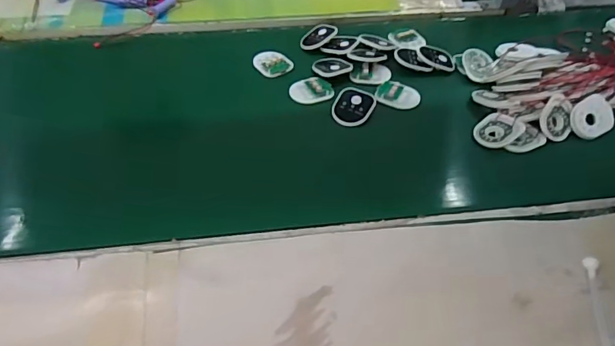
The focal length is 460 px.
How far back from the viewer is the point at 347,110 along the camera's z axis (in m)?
0.592

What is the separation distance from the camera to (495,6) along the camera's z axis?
0.788m

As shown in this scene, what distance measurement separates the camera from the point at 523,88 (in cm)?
61.3

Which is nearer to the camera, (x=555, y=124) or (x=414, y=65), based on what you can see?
(x=555, y=124)

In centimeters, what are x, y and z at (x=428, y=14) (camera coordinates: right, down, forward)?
(20.5, -26.9, 77.3)

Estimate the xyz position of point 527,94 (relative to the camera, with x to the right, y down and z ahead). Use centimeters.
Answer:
(28.7, -10.3, 60.3)

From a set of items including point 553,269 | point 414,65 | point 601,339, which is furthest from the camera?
point 414,65

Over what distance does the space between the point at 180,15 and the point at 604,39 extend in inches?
26.65

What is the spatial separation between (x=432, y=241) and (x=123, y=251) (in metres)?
0.299

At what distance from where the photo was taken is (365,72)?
649 mm

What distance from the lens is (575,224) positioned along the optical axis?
1.574 ft

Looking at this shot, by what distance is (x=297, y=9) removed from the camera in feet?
2.483

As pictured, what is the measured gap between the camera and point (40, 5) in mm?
718

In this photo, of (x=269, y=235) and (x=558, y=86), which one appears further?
(x=558, y=86)

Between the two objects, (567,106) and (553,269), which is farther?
(567,106)

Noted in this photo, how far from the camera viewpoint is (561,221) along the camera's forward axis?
48.4 centimetres

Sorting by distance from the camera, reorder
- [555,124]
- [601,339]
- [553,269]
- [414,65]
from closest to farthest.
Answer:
[601,339]
[553,269]
[555,124]
[414,65]

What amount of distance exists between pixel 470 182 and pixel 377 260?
21.3 centimetres

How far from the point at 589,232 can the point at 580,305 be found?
0.304 feet

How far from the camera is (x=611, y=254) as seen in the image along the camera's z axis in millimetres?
451

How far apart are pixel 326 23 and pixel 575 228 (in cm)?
45.9

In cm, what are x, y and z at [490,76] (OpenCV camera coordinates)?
(25.5, -13.5, 64.2)

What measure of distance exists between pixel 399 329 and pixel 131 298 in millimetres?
237
